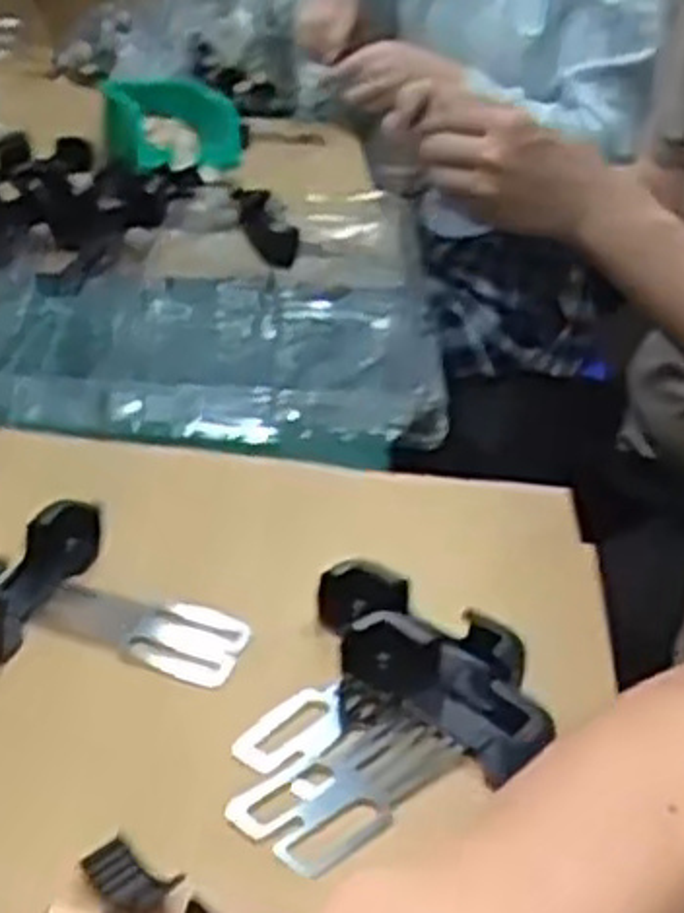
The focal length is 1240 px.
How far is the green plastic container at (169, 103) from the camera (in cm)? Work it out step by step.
Endpoints: (103, 125), (243, 125)
Real span ~ 13.7 cm
Span in pixels = 243 - 103 = 140 px
Depth = focal length * real span / span in pixels = 1240 * 13.7 / 140 = 121.3 cm
